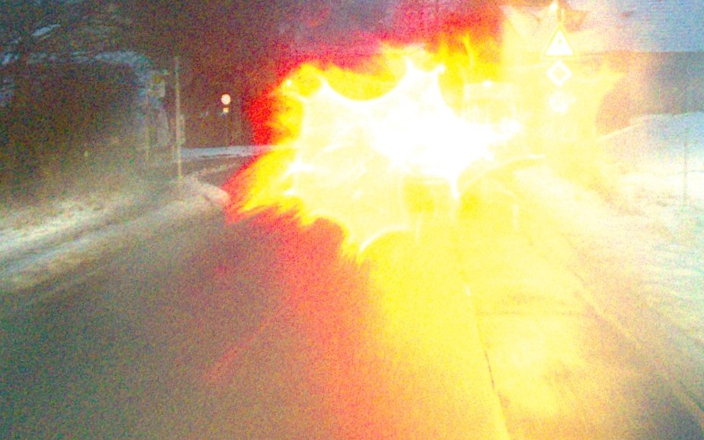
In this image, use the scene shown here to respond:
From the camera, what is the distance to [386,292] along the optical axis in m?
11.3

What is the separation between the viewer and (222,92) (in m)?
59.5

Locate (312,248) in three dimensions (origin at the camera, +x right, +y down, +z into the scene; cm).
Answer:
(-48, 32, 1559)

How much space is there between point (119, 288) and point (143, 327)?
8.81 ft

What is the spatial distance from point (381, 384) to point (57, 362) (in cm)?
244

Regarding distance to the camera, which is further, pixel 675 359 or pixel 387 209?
pixel 387 209

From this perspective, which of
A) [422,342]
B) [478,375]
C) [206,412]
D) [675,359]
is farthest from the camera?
[422,342]

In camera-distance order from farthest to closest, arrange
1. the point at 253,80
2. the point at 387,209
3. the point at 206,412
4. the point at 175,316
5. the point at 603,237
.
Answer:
the point at 253,80, the point at 387,209, the point at 603,237, the point at 175,316, the point at 206,412

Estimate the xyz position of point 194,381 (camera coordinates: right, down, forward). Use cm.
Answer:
(-93, 91, 771)

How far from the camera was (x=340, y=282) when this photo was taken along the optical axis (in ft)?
38.8

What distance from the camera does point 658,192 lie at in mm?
22373

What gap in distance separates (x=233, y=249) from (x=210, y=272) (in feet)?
6.97

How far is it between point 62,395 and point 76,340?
2.05 metres

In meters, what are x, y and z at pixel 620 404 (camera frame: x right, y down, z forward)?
(1.47, 0.96, 6.93)

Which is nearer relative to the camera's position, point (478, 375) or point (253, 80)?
point (478, 375)

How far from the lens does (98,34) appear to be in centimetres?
2600

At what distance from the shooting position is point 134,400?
723cm

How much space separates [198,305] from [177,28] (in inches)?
718

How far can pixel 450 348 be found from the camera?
8642 mm

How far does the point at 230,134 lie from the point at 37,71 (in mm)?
32445

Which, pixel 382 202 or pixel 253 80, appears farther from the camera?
pixel 253 80

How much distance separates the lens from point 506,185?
21.8 metres

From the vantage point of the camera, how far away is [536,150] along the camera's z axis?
26672mm
